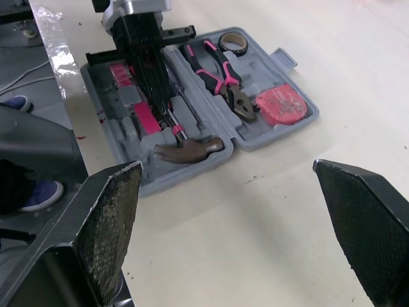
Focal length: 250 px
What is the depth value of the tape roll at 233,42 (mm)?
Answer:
Roughly 371 mm
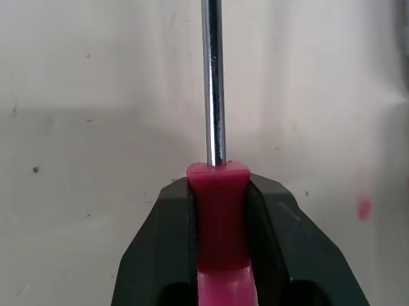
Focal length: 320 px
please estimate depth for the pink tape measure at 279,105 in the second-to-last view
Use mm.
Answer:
Roughly 306 mm
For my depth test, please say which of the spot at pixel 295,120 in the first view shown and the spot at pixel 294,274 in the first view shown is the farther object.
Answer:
The spot at pixel 295,120 in the first view shown
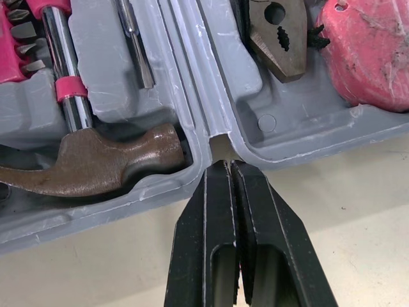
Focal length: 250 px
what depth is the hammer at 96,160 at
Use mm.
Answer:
Roughly 96 mm
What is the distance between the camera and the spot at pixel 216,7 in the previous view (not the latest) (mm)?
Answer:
Roughly 87 mm
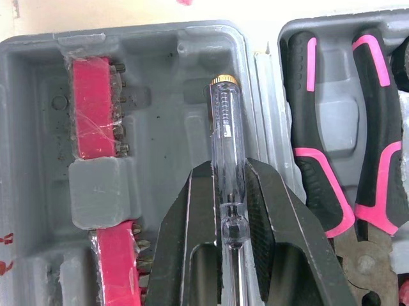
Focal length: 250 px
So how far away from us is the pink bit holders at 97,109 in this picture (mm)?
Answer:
Roughly 111 mm
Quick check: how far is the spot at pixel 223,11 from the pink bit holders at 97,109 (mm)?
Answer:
Roughly 82 mm
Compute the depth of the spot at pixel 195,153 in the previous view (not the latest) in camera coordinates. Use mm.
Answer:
Roughly 97 mm
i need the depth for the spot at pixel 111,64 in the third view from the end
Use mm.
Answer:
Roughly 104 mm
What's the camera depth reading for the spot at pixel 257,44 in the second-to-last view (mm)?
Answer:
Roughly 101 mm
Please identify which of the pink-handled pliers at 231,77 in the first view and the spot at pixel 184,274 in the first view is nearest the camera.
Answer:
The spot at pixel 184,274 in the first view
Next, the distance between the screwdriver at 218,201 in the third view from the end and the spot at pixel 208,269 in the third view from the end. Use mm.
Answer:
Roughly 19 mm
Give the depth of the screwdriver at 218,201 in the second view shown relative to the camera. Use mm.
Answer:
Roughly 87 mm
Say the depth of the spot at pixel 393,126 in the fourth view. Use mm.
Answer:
Roughly 113 mm
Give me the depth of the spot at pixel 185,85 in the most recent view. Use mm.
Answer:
Roughly 119 mm
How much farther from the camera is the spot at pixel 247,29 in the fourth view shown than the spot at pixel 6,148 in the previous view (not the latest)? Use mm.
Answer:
22 mm
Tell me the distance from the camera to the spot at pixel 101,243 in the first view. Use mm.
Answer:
Roughly 64 mm
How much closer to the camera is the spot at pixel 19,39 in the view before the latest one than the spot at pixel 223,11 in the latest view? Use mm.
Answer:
28 mm
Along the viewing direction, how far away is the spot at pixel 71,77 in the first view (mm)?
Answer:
Roughly 328 mm
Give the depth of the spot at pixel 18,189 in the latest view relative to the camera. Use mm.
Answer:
Roughly 109 mm
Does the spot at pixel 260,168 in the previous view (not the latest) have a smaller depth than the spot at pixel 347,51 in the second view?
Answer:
Yep
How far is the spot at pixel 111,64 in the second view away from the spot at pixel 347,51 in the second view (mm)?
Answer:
Roughly 94 mm
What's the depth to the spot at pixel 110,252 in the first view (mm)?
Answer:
Roughly 69 mm
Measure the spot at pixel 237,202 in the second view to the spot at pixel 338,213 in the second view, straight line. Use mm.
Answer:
Roughly 58 mm
